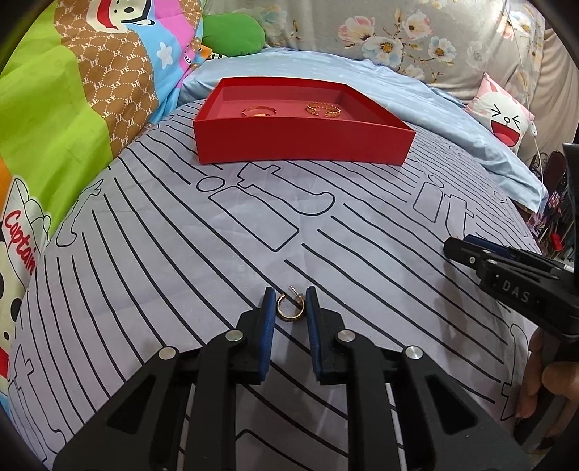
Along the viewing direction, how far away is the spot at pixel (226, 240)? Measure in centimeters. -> 15.1 cm.
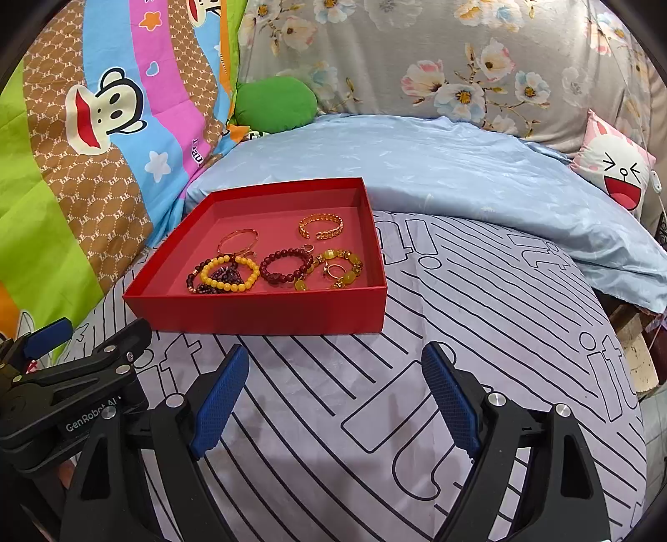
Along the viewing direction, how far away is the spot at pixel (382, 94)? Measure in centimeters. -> 85.6 cm.
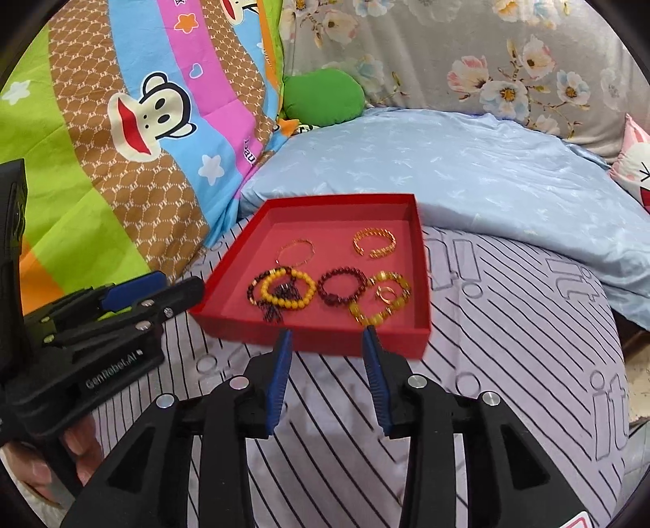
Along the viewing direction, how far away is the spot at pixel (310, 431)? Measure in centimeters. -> 18.2 cm.
